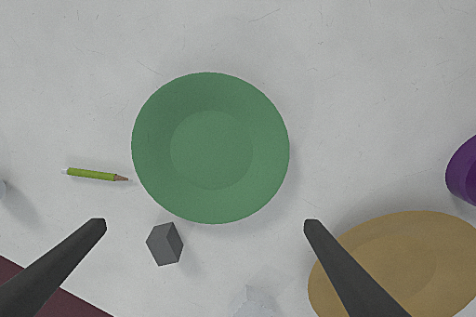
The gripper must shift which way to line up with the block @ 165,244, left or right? left
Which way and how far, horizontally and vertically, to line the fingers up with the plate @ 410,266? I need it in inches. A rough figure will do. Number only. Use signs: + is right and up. (+10, -6)
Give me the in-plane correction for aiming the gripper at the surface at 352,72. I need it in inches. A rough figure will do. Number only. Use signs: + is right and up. (+5, +3)
